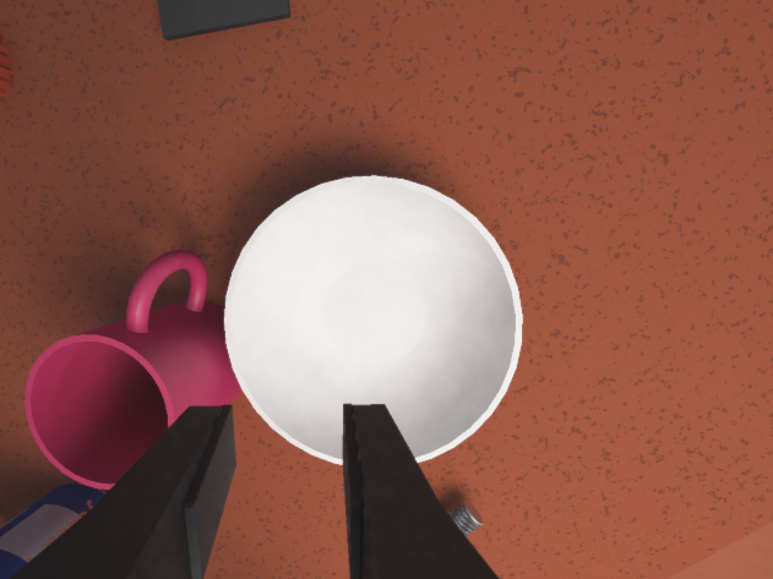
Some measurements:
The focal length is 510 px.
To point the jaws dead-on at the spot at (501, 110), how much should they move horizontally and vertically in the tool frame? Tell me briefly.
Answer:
0.103 m to the right and 0.084 m up, roughly.
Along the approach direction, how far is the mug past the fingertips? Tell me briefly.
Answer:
The mug: 0.168 m.
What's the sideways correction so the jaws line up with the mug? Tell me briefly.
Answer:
Around 0.112 m to the left.
